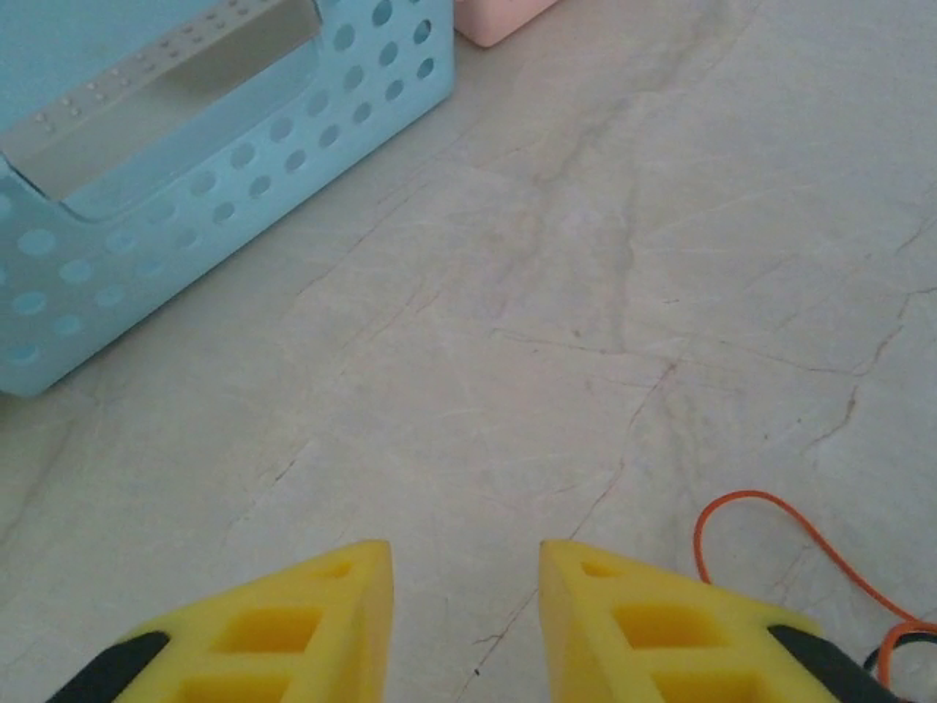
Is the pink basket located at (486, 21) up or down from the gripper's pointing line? It's up.
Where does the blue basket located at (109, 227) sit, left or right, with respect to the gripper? Left.
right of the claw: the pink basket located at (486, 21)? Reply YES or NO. YES
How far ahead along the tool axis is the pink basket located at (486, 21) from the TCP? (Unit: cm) About 19 centimetres along the axis.
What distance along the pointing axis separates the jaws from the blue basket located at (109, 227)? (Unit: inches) Something like 4 inches.
